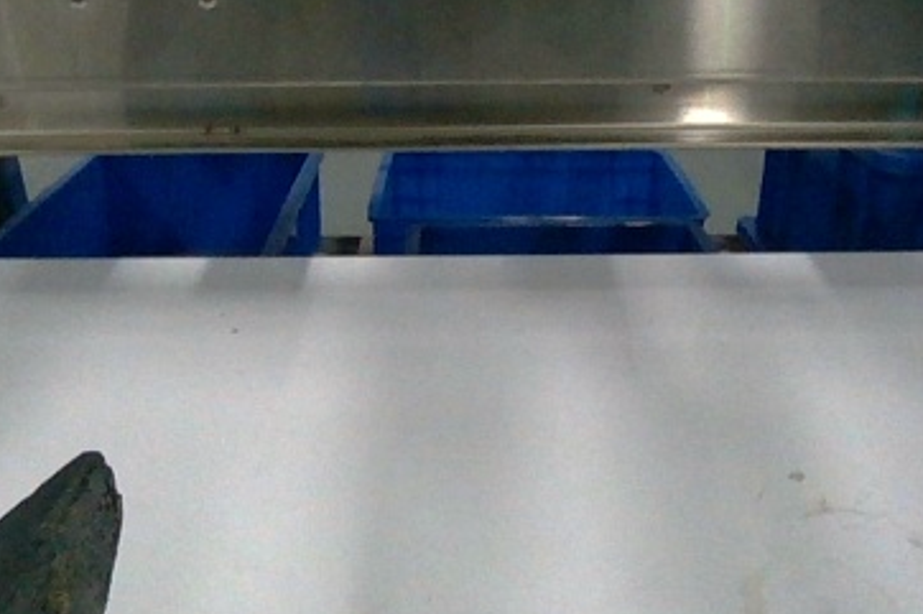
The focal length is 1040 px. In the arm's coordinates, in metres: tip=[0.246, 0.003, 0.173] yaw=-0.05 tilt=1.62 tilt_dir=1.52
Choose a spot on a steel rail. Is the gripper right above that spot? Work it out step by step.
Steel rail: at (439, 31)
Going straight down, the gripper lands: below the image
Error right in the image ≈ -0.014 m
Error up in the image ≈ 0.376 m
Image right, in the arm's axes = (cos(yaw), sin(yaw)) = (cos(-0.05), sin(-0.05)) = (0.999, -0.050)
Image up, in the arm's axes = (-sin(yaw), cos(yaw)) = (0.050, 0.999)
Move = error right * image right + error up * image up = -0.014 * (0.999, -0.050) + 0.376 * (0.050, 0.999) = (0.005, 0.376) m
Target = tip + move = (0.246, 0.003) + (0.005, 0.376) = (0.251, 0.379) m
Distance to move = sqrt(0.005^2 + 0.376^2) = 0.376 m
Lined up (within 0.02 m)? 0.376 >= 0.02, so no
